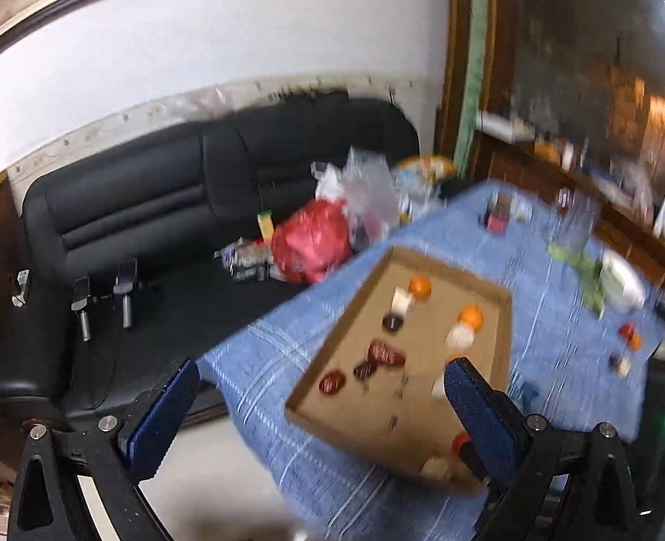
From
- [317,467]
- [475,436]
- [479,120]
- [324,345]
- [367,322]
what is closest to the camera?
[475,436]

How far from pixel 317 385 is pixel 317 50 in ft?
4.612

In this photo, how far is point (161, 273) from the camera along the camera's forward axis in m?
0.937

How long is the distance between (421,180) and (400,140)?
33.2 cm

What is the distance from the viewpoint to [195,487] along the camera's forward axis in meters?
0.612

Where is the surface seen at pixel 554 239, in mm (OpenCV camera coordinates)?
(529, -74, 547)

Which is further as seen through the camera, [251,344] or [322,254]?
[322,254]

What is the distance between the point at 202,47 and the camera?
845 mm

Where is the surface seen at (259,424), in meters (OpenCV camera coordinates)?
(-0.074, 0.158, 0.263)

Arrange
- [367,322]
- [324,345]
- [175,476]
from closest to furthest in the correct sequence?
[324,345], [367,322], [175,476]

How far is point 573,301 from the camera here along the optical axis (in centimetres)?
40.7

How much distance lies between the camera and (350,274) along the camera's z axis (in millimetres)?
440

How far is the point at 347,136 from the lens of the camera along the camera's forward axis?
3.880 feet

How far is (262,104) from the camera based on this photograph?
1.093 meters

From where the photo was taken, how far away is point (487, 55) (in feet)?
3.110

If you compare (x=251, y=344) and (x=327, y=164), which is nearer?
(x=251, y=344)

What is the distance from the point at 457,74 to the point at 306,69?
798mm

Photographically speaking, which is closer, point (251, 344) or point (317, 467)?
point (317, 467)

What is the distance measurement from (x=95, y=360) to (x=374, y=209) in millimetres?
1003

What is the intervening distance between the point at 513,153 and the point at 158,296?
153.0cm

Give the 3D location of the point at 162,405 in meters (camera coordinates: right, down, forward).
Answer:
(-0.052, 0.041, 0.071)

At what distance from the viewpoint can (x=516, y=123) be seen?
3.337 ft

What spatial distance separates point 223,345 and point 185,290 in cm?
63.3
